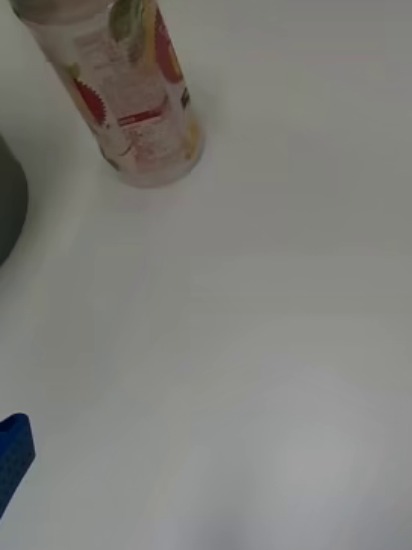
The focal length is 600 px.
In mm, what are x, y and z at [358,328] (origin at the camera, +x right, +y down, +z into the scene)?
(88, 31, 339)

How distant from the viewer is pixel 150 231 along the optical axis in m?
0.394

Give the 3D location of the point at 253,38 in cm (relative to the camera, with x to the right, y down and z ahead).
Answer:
(3.6, -17.9, 44.3)

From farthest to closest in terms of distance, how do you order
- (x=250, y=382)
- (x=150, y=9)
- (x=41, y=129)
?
(x=41, y=129), (x=250, y=382), (x=150, y=9)

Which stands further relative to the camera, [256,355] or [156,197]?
[156,197]

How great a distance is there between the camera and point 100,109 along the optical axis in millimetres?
339

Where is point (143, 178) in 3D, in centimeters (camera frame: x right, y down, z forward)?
(-4.1, -6.4, 39.7)

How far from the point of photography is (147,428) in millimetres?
344

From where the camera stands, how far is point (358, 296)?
13.62 inches

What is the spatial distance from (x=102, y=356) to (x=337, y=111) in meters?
0.225

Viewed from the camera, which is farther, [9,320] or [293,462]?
[9,320]

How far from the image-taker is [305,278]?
1.175ft

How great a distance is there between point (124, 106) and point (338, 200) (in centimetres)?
14.3

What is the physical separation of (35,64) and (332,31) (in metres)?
0.233

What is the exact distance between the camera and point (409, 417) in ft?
1.030

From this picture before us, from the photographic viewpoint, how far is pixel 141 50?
1.031ft

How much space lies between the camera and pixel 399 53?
409 millimetres

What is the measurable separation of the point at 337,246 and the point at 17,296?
0.207m

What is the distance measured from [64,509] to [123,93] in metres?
0.231

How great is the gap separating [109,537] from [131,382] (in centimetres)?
8.3

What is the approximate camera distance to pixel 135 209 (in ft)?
1.325

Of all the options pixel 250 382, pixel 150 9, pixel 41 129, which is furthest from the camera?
pixel 41 129

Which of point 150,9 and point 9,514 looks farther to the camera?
point 9,514
